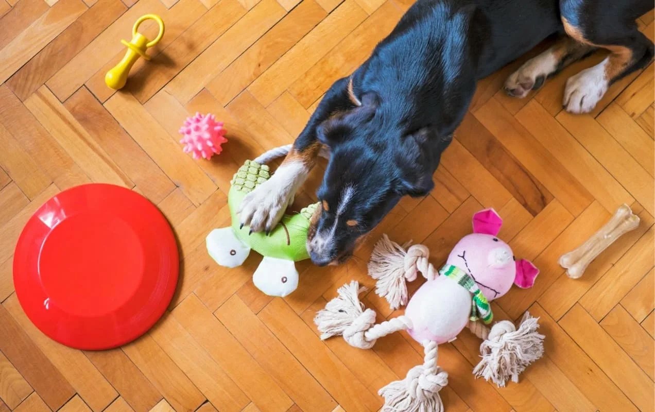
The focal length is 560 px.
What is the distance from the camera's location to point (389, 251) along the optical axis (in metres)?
2.13

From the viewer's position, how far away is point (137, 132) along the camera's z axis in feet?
7.25

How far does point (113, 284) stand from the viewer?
206 centimetres

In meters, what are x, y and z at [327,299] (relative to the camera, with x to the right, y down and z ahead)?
(0.00, 0.36, 2.15)

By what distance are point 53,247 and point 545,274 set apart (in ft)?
6.22

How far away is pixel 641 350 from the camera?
7.32 feet

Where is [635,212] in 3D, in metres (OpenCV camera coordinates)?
(1.27, 0.03, 2.29)

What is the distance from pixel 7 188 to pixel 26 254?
294 millimetres

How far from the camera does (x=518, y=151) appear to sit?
2.28 metres

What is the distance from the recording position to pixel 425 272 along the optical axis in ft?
6.75

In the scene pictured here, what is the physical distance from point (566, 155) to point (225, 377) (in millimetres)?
1634

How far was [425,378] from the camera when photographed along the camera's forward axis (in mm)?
2027

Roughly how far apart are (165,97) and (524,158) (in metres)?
1.48

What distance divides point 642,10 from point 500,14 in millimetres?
646

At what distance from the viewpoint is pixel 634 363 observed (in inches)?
87.7

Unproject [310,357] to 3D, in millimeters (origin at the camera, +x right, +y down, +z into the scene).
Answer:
(-64, 582, 2133)

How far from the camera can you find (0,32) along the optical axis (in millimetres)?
2236

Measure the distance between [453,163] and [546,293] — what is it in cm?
64
